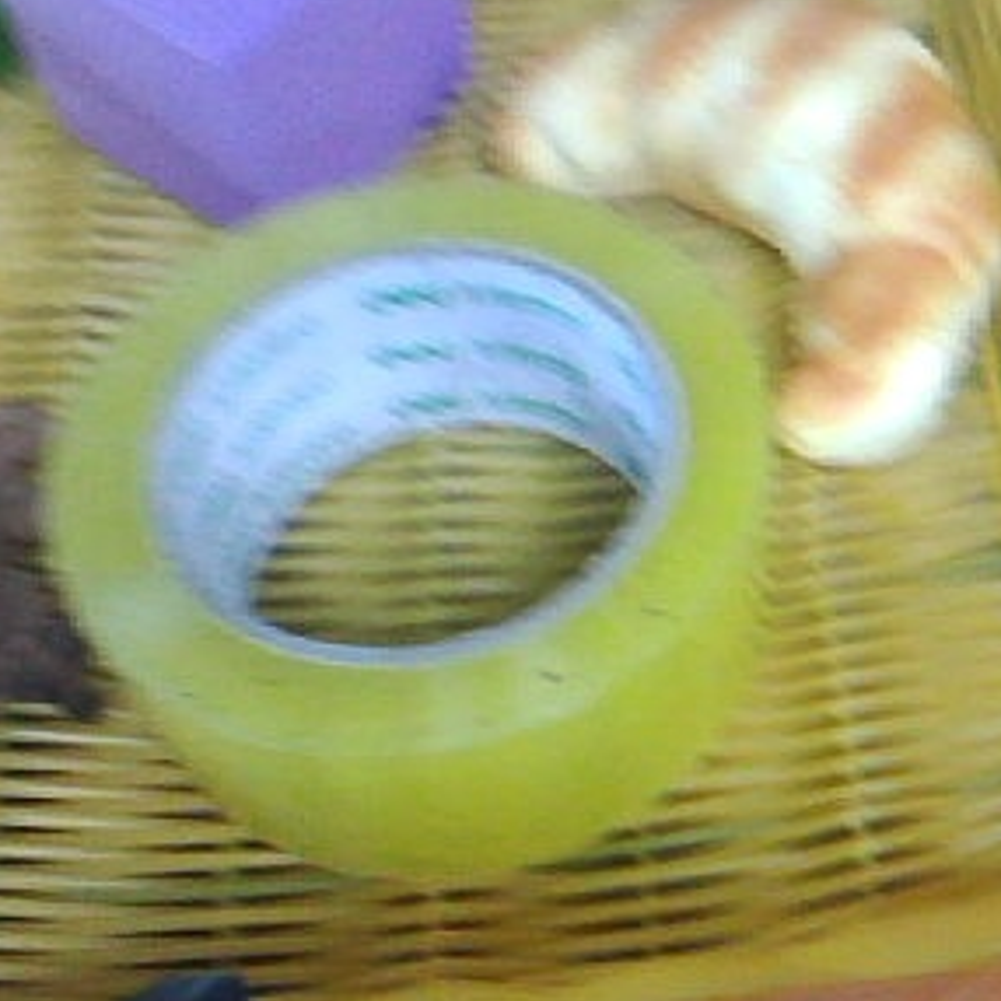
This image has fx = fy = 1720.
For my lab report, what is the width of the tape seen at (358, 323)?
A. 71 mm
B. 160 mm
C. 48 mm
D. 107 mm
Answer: D
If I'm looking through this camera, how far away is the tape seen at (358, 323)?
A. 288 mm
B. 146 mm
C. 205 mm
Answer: A
